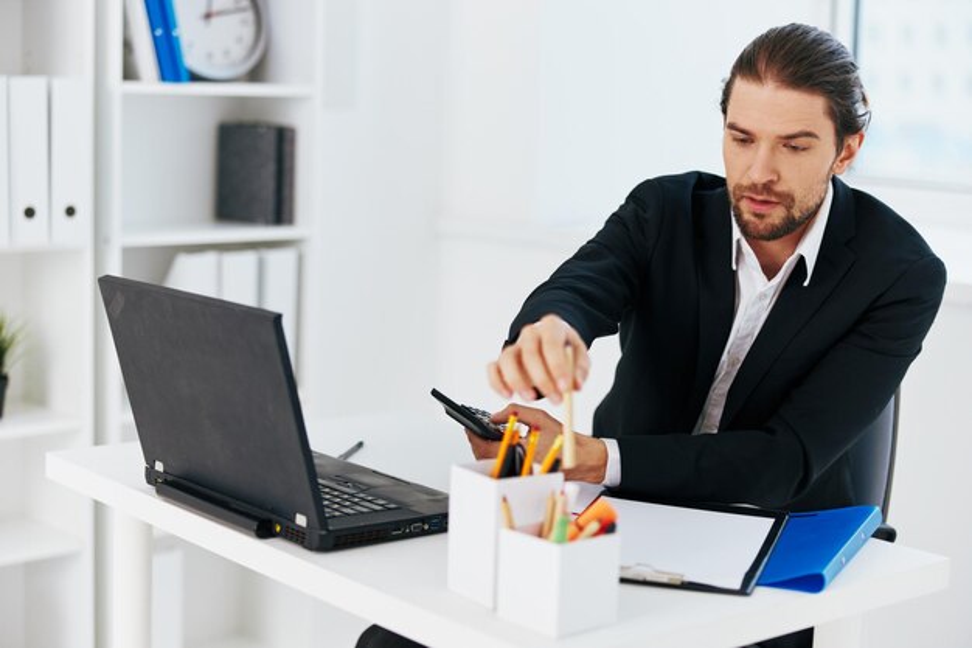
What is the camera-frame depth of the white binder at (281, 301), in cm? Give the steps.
Edge pixels: (296, 246), (293, 365)
True span across the line of sight ≈ 21.8 cm
Apparent span = √((296 − 293)² + (365 − 246)²) = 119 px
Focal length ≈ 2380 px
Depth = focal length × true span / apparent span = 2380 × 21.8 / 119 = 436.0 cm
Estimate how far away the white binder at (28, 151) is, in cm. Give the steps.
Edge pixels: (27, 75), (30, 245)
True span across the line of sight ≈ 28.2 cm
Apparent span = √((30 − 27)² + (245 − 75)²) = 170 px
Depth = focal length × true span / apparent span = 2380 × 28.2 / 170 = 394.8 cm
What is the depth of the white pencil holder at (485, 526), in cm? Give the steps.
Edge pixels: (490, 460), (491, 609)
True span across the line of sight ≈ 15.7 cm
Apparent span = √((491 − 490)² + (609 − 460)²) = 149 px
Depth = focal length × true span / apparent span = 2380 × 15.7 / 149 = 250.8 cm
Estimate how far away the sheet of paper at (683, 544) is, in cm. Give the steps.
Edge pixels: (606, 499), (786, 517)
True span across the line of sight ≈ 20.7 cm
Apparent span = √((786 − 606)² + (517 − 499)²) = 181 px
Depth = focal length × true span / apparent span = 2380 × 20.7 / 181 = 272.2 cm
